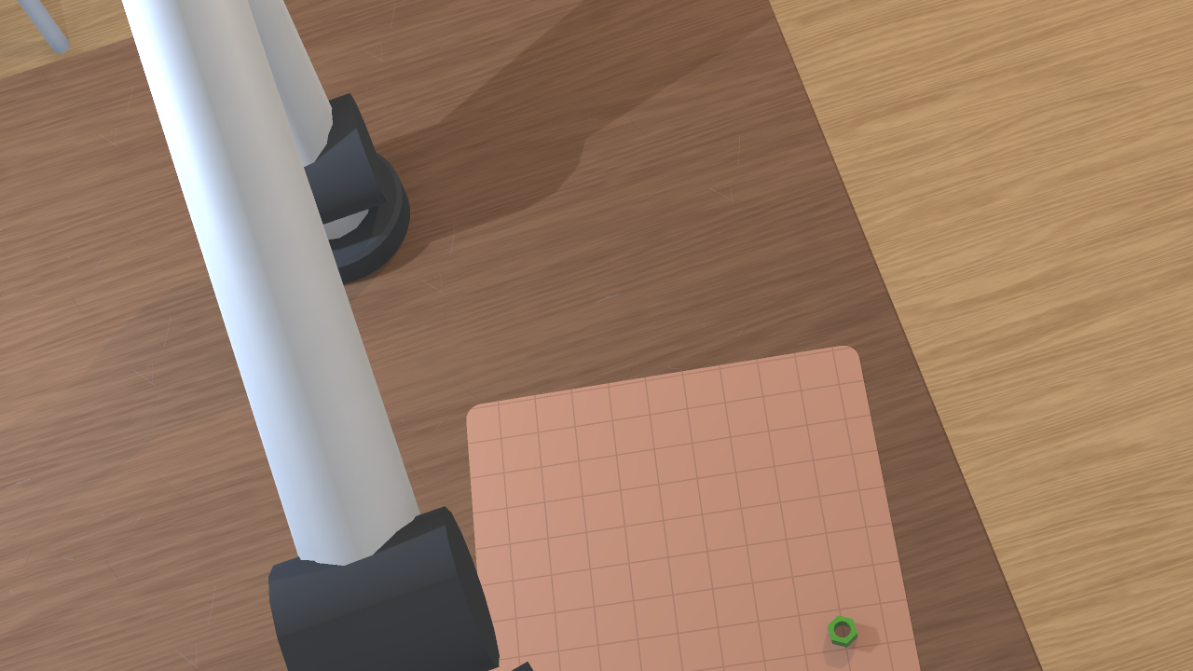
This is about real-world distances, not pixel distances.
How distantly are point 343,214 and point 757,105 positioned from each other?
370mm

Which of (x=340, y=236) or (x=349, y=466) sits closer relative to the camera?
(x=349, y=466)

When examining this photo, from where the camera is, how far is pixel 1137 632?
201.6 centimetres

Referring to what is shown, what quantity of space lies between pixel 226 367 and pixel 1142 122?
1.415m

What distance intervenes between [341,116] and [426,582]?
0.554 metres

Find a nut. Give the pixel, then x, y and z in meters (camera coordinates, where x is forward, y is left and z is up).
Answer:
(839,623), at (1.253, -0.178, -0.211)

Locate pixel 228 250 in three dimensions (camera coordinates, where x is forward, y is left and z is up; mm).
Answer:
(993, 214, 50)

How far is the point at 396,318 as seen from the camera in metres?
1.440

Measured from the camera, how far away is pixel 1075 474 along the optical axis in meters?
2.116

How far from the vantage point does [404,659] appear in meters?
0.932

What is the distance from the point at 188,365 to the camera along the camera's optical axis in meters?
1.451

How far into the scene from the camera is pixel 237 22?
103.6 cm

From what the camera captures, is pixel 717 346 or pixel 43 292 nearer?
pixel 717 346

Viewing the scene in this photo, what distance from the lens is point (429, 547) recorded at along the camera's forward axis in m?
0.938

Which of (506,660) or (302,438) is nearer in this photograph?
(302,438)

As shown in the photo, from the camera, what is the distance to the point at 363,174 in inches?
54.02

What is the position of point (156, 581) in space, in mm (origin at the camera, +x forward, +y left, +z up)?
(1364, 352, -197)

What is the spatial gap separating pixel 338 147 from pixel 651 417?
330mm
